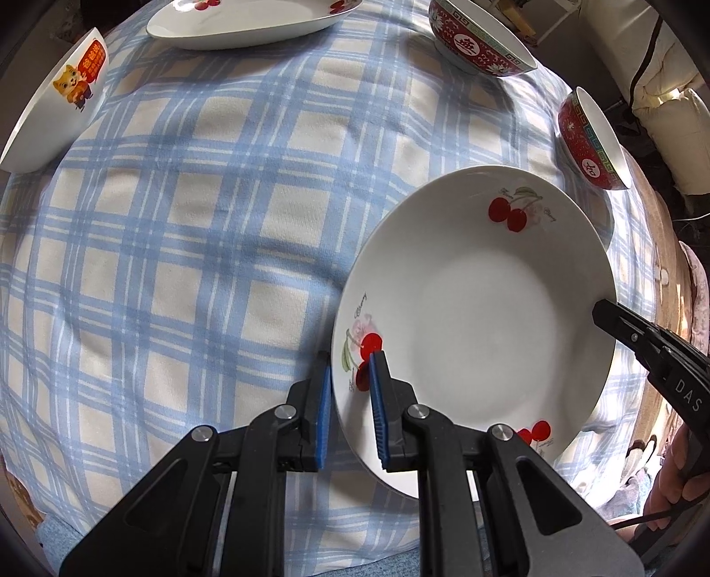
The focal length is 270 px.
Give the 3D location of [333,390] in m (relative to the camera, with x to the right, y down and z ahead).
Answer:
(-0.007, 0.041, 0.105)

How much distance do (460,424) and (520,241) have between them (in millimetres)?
112

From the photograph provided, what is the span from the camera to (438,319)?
137 millimetres

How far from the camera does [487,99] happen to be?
16.4 cm

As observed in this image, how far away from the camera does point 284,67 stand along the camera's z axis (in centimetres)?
12.9

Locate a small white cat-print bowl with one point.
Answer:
[58, 111]

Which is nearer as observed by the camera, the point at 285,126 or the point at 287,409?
the point at 287,409

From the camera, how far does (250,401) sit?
12.2 cm

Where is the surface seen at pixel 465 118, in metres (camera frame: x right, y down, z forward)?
(0.083, -0.124, 0.158)

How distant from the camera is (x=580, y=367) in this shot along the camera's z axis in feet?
0.44

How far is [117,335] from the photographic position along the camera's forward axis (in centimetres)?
11.1

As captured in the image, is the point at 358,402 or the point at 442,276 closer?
the point at 358,402

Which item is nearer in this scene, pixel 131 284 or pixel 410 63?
pixel 131 284

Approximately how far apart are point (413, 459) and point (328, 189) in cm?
12.2

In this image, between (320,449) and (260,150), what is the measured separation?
0.14m

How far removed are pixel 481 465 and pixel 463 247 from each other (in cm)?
10.5

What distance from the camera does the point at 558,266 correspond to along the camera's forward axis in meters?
0.14

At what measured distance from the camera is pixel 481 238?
0.441 ft

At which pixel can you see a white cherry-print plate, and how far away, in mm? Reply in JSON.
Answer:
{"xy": [479, 320], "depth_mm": 140}
